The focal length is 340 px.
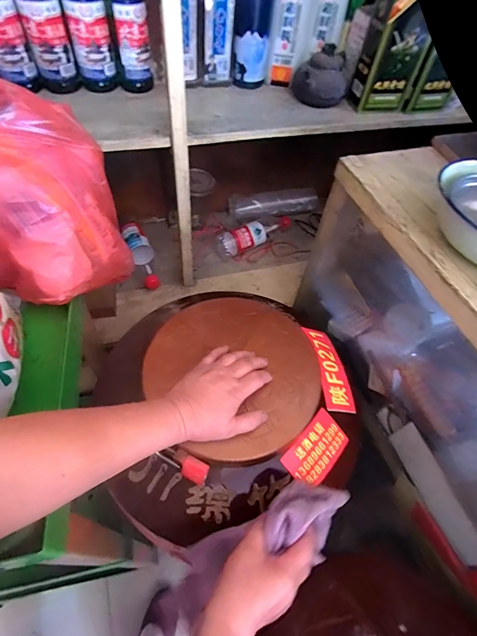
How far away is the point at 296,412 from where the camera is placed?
43.0 centimetres

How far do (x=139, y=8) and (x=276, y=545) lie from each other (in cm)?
74.8

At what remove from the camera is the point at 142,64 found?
1.917ft

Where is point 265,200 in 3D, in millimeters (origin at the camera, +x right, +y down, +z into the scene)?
(74, -326, 950)

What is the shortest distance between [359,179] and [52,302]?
1.447ft

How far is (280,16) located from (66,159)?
1.467ft

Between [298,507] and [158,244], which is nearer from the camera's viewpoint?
[298,507]

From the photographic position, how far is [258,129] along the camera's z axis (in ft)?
1.976

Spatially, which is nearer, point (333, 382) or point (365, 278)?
point (333, 382)

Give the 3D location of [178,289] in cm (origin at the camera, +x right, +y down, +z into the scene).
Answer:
(-14.3, -6.8, 82.4)

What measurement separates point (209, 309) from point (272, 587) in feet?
1.091

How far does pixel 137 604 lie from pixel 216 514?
30.52 inches

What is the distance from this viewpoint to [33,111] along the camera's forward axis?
0.422 m

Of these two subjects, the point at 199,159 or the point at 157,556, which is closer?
the point at 199,159

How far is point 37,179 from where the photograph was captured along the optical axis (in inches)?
16.08

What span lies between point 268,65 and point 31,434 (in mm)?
712

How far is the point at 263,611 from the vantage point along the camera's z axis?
307 mm

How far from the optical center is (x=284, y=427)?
42.0cm

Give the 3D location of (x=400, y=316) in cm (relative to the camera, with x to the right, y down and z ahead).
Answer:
(28.9, -0.3, 61.0)

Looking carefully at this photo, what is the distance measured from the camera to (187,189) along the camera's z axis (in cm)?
62.1

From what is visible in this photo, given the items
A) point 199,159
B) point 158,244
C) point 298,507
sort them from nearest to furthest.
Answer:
point 298,507 < point 199,159 < point 158,244

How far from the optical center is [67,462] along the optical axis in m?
0.266

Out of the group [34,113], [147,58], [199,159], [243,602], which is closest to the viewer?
[243,602]
